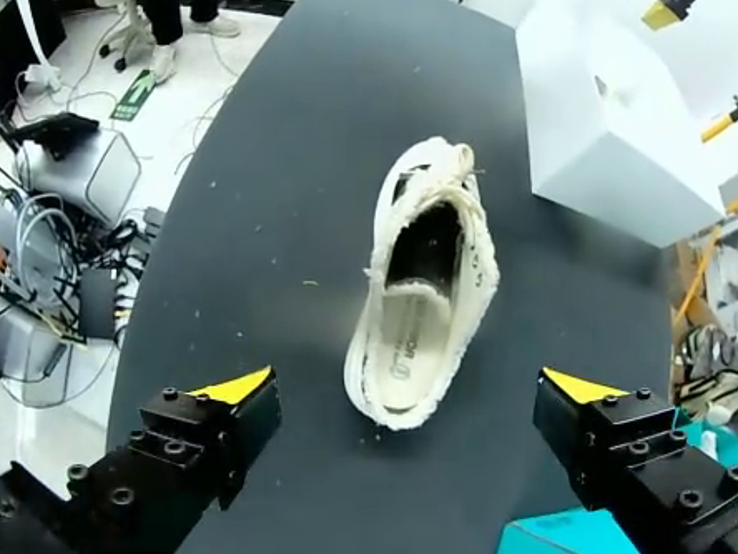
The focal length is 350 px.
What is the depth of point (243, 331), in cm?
26.6
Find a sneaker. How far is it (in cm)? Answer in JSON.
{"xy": [163, 59], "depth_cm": 107.8}
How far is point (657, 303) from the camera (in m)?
0.442
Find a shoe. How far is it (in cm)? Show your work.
Position in the image: (432, 270)
Endpoints: (366, 273), (491, 298)
Apparent size = sqrt((491 - 366)**2 + (298 - 273)**2) = 127 px
True size ~ 8.8 cm
Depth = focal length * true size / apparent size = 350 * 8.8 / 127 = 24.3 cm
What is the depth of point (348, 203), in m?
0.334
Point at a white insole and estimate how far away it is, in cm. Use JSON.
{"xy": [414, 328], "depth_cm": 29.4}
